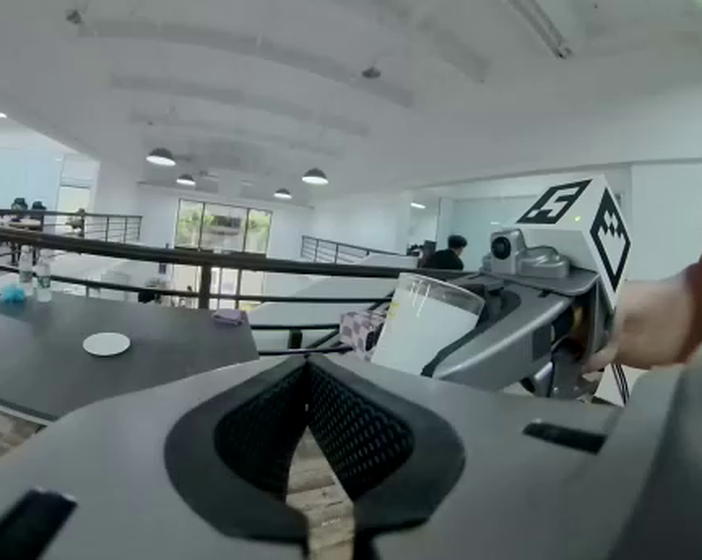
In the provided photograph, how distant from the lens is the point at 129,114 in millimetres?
3307

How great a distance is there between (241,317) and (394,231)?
420.6 cm

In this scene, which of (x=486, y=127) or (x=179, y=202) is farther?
(x=179, y=202)

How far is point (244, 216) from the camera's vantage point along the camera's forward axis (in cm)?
683.5

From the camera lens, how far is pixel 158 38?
1676 mm

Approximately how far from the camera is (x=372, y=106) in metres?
3.835

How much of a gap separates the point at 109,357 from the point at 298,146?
19.440 feet

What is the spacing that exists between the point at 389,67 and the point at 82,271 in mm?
7228

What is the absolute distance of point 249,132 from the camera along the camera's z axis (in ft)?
15.547

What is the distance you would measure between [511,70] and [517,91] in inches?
13.26

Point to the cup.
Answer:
(421,325)

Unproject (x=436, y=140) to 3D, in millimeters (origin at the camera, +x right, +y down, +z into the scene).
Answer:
(1493, -2238, 3607)

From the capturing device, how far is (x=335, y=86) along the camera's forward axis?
10.962 ft

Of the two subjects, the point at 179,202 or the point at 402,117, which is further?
the point at 179,202

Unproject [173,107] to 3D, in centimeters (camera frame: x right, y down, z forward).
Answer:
(-364.8, -349.2, 342.7)

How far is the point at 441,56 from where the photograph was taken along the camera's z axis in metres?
2.341

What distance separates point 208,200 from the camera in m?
6.451

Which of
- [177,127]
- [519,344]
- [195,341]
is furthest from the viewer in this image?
[177,127]
